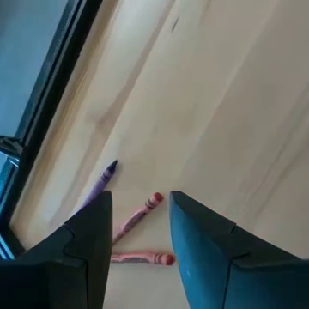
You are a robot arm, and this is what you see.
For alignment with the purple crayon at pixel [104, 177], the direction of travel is left.
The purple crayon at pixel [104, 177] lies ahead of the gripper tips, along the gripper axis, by 16 centimeters.
